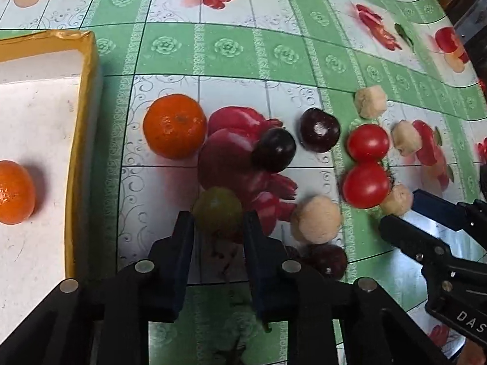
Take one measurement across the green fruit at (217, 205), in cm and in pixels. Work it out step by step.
True size ≈ 2.6 cm
Opposite edges: (215, 238), (219, 187)
Size in pixels = √((219 - 215)² + (238 - 187)²) = 51 px
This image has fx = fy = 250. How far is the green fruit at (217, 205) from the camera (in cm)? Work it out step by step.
Distance = focal length · true size / size in pixels = 250 · 2.6 / 51 = 12.7 cm
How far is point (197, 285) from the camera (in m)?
0.124
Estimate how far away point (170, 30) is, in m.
0.187
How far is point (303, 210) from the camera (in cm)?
13.7
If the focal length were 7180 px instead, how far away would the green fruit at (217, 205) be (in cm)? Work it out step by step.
Distance = focal length · true size / size in pixels = 7180 · 2.6 / 51 = 366.0 cm
